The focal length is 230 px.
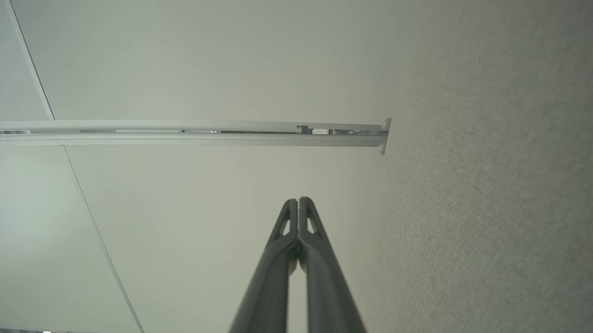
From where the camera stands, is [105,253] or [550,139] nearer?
[550,139]

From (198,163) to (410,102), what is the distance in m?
0.602

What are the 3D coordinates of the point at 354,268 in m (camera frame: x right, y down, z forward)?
(0.219, 0.318, 0.866)

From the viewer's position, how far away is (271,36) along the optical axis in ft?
1.941

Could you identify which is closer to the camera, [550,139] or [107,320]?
[550,139]

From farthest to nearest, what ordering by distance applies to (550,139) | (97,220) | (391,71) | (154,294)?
1. (154,294)
2. (97,220)
3. (391,71)
4. (550,139)

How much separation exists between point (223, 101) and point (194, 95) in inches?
3.17

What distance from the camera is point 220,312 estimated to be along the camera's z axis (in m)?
0.918

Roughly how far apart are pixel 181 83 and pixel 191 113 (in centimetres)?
8.0

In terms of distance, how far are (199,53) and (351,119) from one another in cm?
45.2

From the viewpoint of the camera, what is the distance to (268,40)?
59.5cm

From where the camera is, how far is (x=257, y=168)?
71.5cm

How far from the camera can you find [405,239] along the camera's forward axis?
0.878 ft

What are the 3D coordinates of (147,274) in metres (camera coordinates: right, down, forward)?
(-0.551, 0.334, 0.828)

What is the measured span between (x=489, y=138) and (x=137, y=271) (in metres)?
1.034

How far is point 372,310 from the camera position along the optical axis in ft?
1.186

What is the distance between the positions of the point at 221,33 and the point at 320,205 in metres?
0.569

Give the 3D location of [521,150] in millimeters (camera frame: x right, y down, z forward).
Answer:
(138, -21, 135)

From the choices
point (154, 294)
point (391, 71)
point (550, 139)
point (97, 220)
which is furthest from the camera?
point (154, 294)

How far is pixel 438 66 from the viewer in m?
0.226

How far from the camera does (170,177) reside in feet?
2.305

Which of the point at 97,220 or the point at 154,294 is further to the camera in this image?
the point at 154,294

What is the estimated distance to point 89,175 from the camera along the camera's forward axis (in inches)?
26.70
